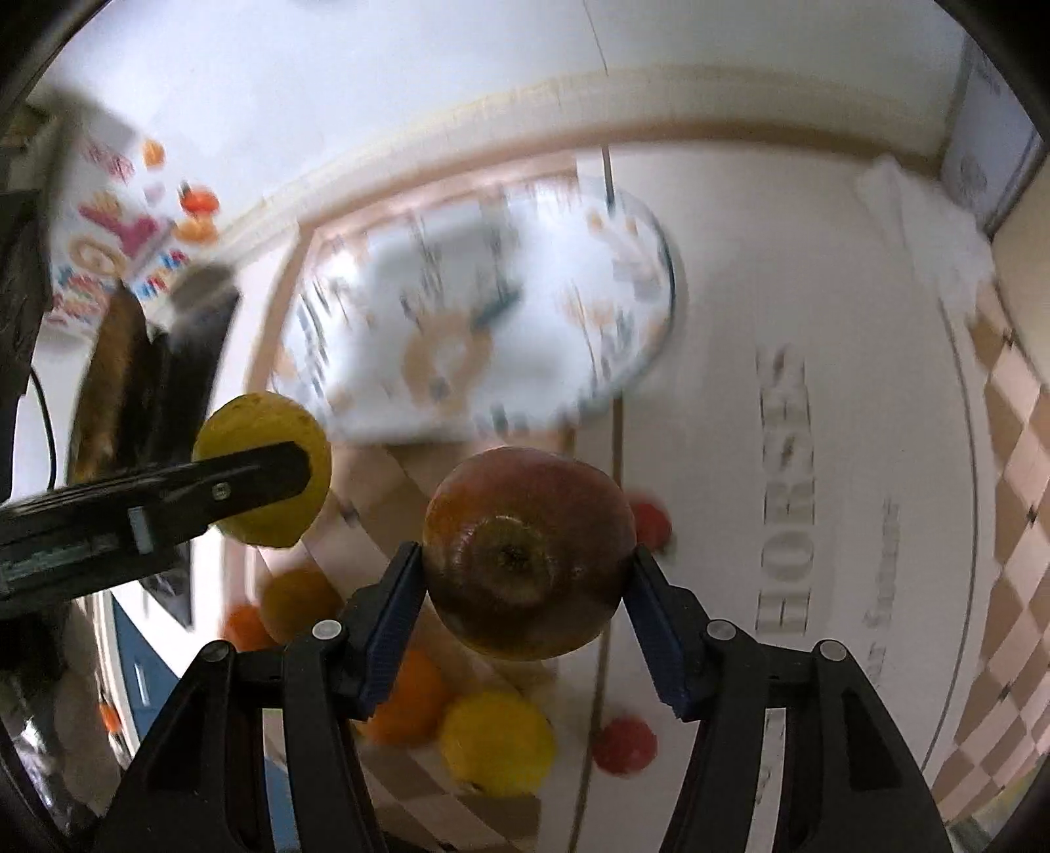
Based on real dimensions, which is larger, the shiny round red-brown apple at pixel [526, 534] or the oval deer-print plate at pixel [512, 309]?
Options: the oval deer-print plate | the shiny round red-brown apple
the oval deer-print plate
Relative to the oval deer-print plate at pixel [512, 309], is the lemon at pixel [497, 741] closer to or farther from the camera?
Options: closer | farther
closer
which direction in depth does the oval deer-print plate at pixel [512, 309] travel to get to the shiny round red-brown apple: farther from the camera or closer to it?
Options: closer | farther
closer
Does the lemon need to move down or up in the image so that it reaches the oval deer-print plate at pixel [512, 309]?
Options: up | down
up
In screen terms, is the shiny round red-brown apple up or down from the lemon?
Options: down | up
up
